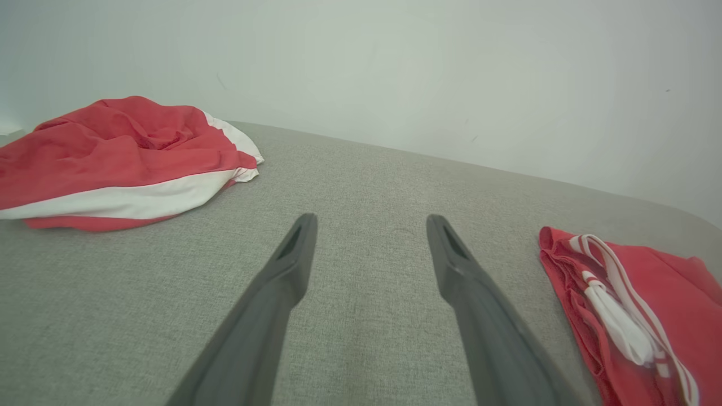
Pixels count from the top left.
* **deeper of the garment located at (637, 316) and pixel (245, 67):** Pixel (245, 67)
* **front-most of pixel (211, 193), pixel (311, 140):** Pixel (211, 193)
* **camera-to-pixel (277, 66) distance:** 57.8 cm
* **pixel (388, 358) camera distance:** 17.6 cm
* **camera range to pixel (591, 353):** 19.7 cm
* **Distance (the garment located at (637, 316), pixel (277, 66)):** 67.1 cm
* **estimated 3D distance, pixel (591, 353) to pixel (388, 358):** 15.3 cm
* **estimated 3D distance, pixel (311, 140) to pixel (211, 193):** 21.3 cm
